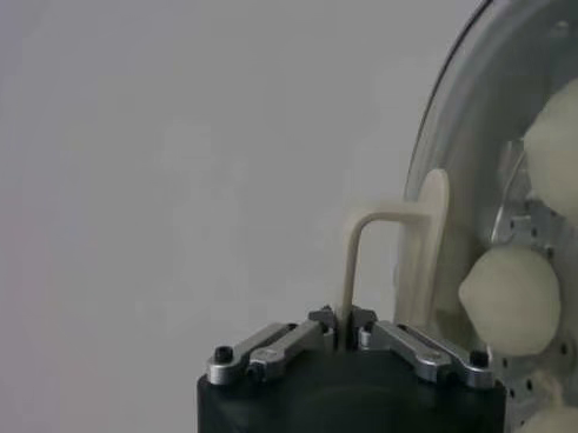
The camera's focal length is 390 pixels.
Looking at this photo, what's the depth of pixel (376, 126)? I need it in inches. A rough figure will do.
approximately 18 in
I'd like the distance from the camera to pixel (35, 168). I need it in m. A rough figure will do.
approximately 0.49 m
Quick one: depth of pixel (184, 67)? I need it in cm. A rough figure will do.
approximately 47 cm
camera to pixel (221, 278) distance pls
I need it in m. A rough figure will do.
approximately 0.50 m
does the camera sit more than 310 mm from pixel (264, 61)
yes
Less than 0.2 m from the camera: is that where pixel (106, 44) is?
no
